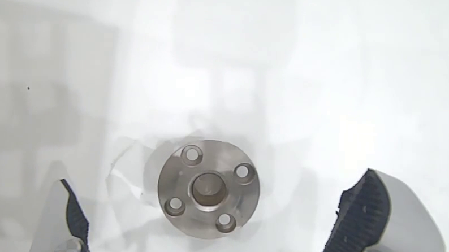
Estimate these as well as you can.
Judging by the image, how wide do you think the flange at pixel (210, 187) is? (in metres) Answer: 0.055 m
